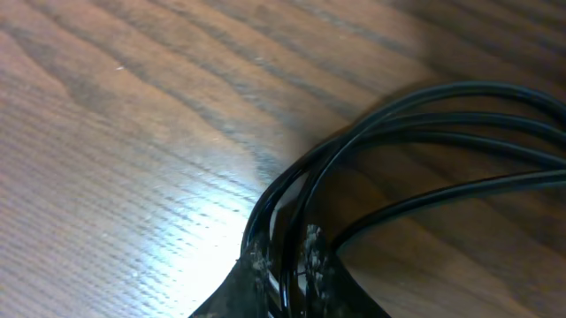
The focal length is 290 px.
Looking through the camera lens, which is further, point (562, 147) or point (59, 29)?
point (59, 29)

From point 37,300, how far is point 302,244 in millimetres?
116

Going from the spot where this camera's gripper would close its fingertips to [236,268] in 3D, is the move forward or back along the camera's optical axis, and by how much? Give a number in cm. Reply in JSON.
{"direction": "back", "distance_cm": 1.9}

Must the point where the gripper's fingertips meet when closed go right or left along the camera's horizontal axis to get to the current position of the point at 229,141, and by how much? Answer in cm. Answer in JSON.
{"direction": "left", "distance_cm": 1.8}

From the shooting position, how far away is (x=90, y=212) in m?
0.114

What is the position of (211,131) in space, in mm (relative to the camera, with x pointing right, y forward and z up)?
(-25, 104, 10)

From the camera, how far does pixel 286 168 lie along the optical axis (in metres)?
0.101

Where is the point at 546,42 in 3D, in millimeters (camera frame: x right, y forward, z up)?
(81, 87, 35)

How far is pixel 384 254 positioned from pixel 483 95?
61mm

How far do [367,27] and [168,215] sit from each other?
0.320 feet

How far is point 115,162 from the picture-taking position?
0.364 ft

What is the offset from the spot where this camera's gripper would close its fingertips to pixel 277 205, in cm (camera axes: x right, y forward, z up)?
(-0.1, 0.7, 1.8)

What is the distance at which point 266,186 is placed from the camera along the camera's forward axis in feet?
0.337

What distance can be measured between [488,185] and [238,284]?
8.3cm

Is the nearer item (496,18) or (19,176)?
(496,18)

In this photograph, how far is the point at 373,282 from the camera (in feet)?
0.326

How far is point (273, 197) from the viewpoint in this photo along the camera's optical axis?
0.101 metres

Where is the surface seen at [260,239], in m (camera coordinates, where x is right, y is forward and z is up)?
(-0.007, 0.098, -0.028)

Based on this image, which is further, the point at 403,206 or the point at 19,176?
the point at 19,176

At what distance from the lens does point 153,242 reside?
0.111m

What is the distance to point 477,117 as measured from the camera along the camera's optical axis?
0.090m

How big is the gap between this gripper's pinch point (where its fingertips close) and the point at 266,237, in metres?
0.010

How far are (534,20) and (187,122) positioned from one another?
117mm

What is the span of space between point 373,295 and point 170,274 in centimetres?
7.6

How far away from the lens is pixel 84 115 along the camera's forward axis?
4.40 inches
